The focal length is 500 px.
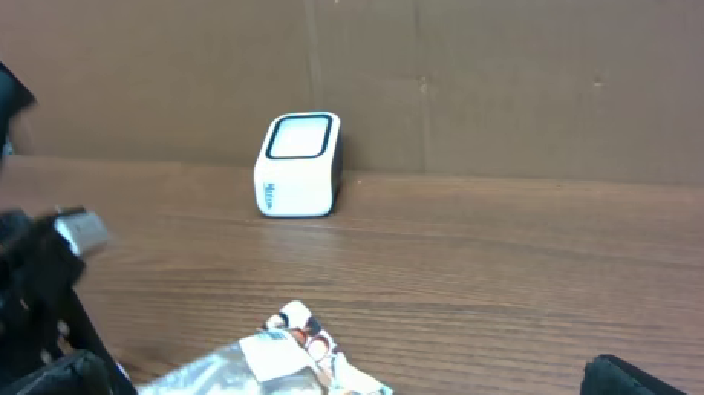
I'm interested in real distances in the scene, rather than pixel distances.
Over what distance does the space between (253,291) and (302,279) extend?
45 millimetres

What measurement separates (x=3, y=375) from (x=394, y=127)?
49.7 cm

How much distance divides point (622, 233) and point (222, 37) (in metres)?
0.545

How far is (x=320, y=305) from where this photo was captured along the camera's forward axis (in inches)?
16.41

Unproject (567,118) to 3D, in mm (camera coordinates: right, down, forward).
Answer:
(243, -89, 560)

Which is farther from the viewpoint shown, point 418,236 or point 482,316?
point 418,236

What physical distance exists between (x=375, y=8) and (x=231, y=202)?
29.3 cm

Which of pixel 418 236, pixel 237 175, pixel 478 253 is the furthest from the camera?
pixel 237 175

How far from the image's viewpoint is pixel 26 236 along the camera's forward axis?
26.0 centimetres

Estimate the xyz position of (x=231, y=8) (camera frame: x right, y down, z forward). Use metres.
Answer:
(-0.160, -0.251, 0.656)

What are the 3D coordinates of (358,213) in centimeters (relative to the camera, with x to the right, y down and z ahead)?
(0.8, 1.8, 56.1)

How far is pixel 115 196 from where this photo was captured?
0.682 metres

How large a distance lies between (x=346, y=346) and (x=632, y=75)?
410 millimetres

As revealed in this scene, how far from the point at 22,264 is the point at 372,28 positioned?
0.461m

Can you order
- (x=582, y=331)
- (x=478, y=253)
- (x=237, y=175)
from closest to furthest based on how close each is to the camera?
1. (x=582, y=331)
2. (x=478, y=253)
3. (x=237, y=175)

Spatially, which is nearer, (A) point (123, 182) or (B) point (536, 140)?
(B) point (536, 140)

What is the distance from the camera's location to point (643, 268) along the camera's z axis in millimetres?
418

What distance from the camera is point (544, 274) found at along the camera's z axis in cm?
42.5

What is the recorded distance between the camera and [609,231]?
475mm

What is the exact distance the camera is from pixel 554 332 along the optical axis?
14.20 inches

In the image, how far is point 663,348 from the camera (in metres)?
0.337

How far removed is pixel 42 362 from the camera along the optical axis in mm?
244

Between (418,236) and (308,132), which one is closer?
(418,236)
